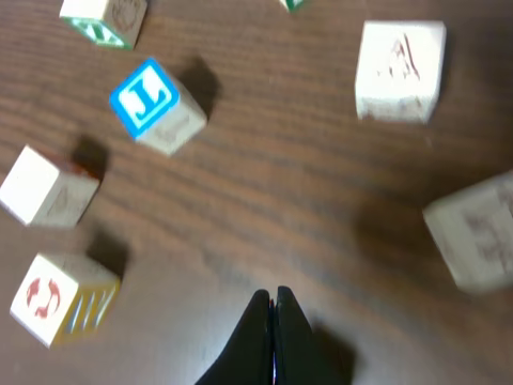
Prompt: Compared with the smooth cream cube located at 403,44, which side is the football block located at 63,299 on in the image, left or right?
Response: Left

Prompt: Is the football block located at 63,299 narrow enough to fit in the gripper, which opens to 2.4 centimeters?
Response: No

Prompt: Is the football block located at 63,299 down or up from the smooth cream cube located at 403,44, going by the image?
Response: Down

